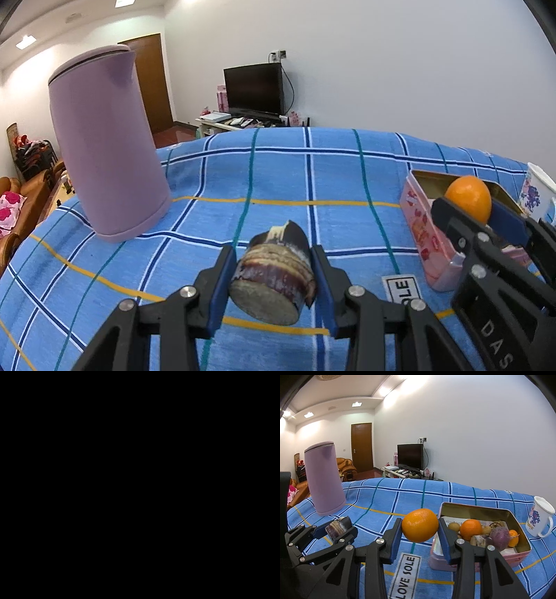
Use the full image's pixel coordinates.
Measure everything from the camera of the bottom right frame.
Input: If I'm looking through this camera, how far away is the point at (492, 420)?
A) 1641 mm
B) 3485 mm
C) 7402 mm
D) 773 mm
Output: D)
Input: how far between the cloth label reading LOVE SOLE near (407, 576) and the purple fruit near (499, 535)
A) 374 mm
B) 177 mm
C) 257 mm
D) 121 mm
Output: B)
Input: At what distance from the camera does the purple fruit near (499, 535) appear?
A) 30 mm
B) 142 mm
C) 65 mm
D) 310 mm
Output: B)
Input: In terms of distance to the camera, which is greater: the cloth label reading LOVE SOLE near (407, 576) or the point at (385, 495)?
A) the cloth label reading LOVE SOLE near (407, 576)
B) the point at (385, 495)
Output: B)
